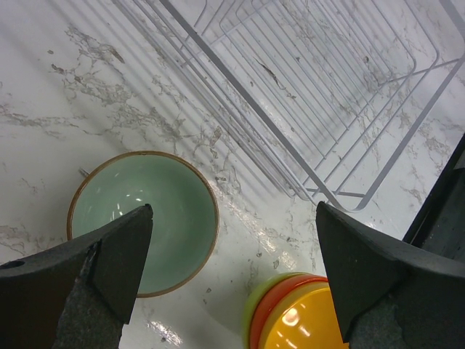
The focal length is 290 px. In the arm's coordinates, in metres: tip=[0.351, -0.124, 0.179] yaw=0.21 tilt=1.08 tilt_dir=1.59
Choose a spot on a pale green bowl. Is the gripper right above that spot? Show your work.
Pale green bowl: at (179, 218)
Going straight down, the gripper lands at: (190, 217)
Gap right in the picture: about -0.009 m
Gap up in the picture: about -0.001 m
Picture right, in the arm's axes = (cos(yaw), sin(yaw)) = (cos(0.21), sin(0.21)) = (0.978, 0.208)
Picture up, in the arm's axes = (-sin(yaw), cos(yaw)) = (-0.208, 0.978)
Move = gap right * picture right + gap up * picture up = -0.009 * (0.978, 0.208) + (-0.001) * (-0.208, 0.978) = (-0.009, -0.003) m
New position = tip + move = (0.351, -0.124) + (-0.009, -0.003) = (0.342, -0.127) m
Length of the move = sqrt((-0.009)^2 + (-0.003)^2) = 0.009 m
Lined up (within 0.02 m)? 0.009 < 0.02, so yes
